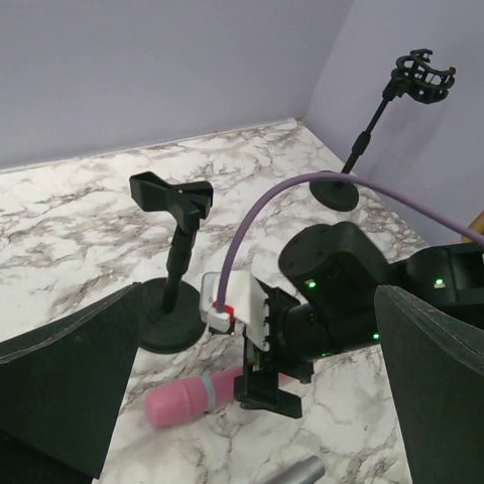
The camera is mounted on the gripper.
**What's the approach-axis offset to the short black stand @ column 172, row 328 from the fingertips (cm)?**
Approx. 16.1 cm

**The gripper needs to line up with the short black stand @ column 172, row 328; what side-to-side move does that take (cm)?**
Left: 13.0 cm

